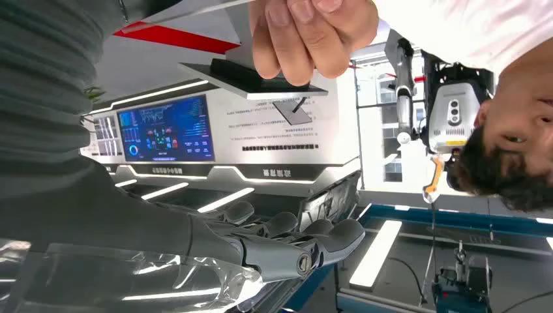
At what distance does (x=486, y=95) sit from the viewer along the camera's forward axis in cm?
152.6

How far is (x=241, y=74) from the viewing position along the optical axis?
0.887 metres
